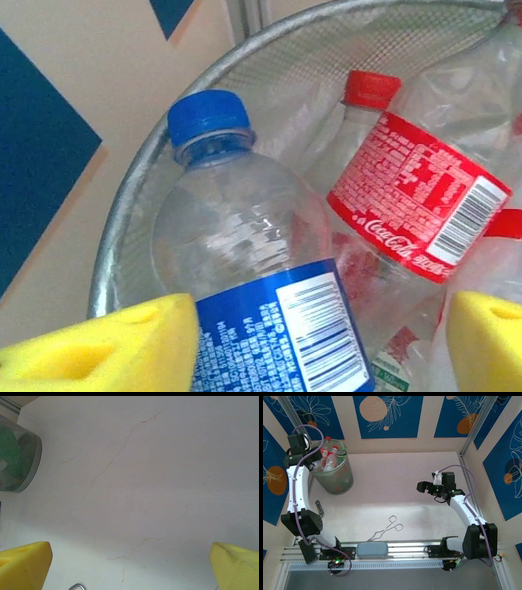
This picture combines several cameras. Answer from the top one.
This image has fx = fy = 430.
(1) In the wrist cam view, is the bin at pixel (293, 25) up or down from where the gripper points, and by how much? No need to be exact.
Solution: Just 4 cm up.
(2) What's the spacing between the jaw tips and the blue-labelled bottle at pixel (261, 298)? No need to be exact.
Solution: approx 3 cm
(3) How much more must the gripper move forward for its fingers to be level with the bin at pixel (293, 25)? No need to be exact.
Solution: Roughly 13 cm.
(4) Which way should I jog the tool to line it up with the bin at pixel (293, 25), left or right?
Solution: From what I can see, left.
